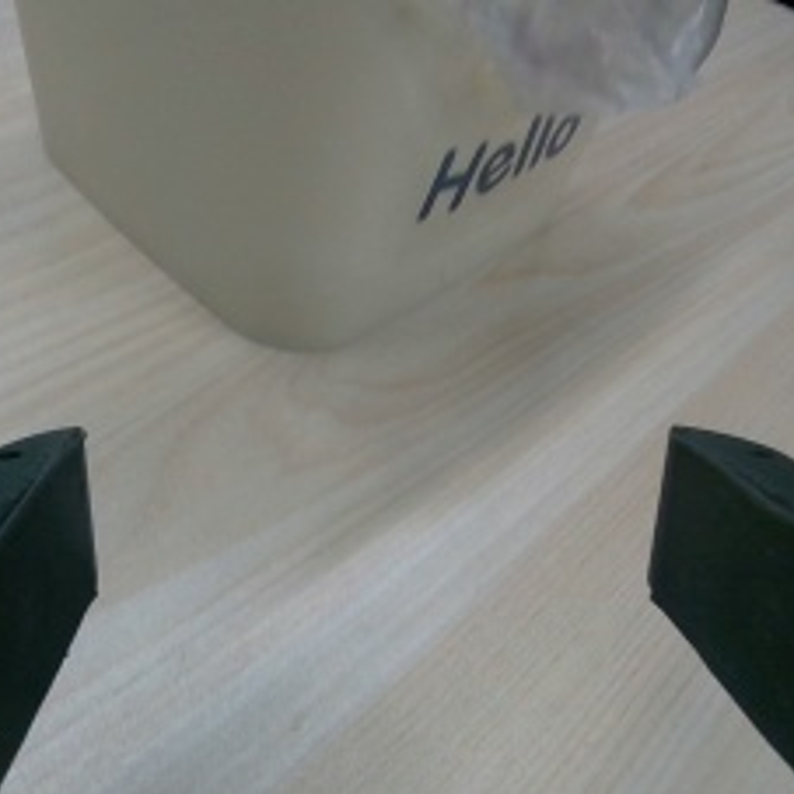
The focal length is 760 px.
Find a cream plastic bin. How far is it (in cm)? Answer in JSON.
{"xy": [299, 141], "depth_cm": 16.5}
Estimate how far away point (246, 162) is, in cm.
17.6
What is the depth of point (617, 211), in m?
0.287
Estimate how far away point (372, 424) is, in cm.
20.4
